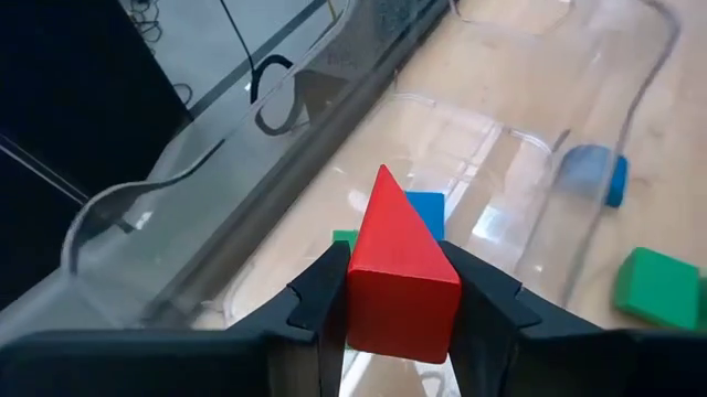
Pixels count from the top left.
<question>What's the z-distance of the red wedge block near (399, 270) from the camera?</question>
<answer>It's about 8.1cm away.</answer>
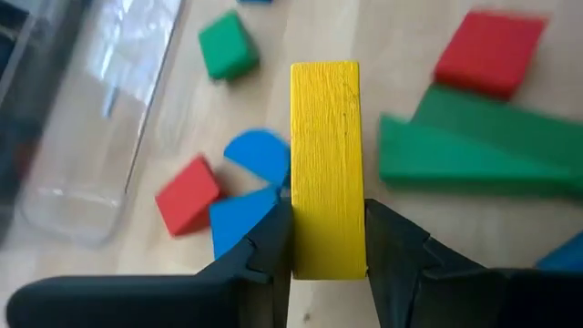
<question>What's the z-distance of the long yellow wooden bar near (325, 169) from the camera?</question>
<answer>It's about 9.7cm away.</answer>
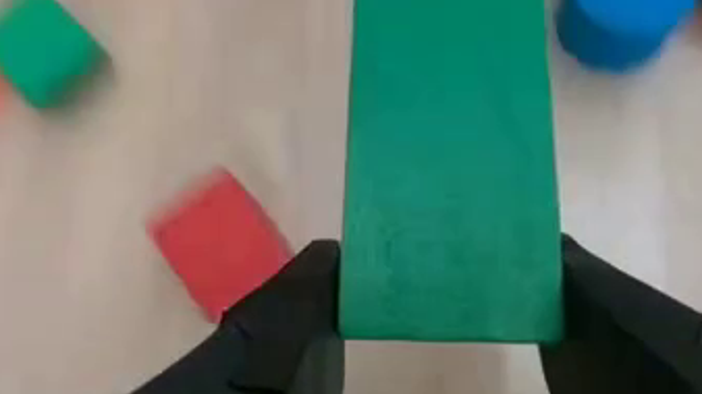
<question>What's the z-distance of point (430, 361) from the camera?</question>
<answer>It's about 20.2cm away.</answer>
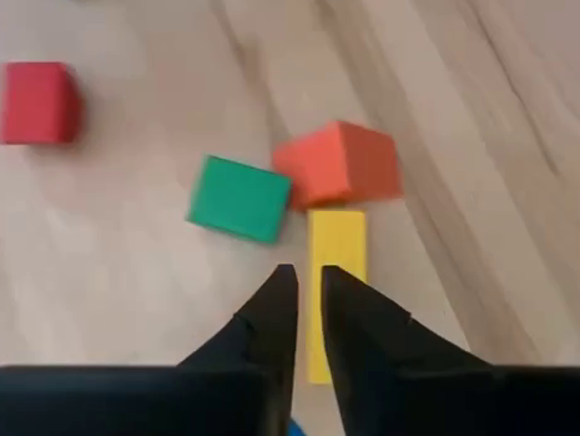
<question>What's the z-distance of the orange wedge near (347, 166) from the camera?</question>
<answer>It's about 16.5cm away.</answer>
